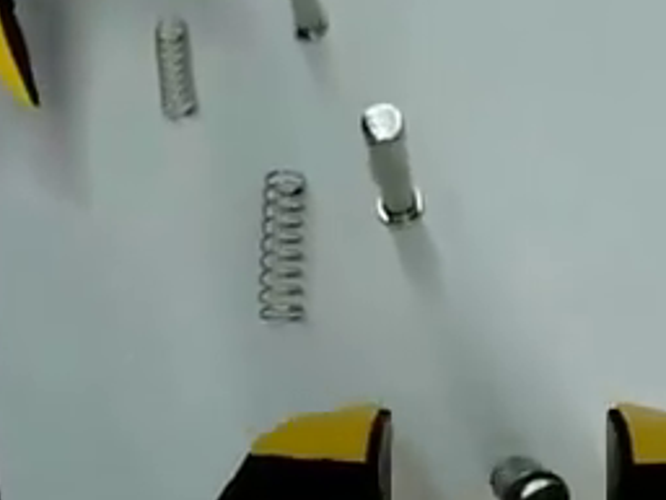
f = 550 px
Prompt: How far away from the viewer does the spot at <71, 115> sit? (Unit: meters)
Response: ~0.251 m.

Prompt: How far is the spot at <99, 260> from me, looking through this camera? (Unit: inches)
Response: ~8.6 in.

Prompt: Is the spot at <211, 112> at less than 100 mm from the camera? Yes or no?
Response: No.

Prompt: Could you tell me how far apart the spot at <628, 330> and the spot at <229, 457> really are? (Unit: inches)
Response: ~5.8 in.

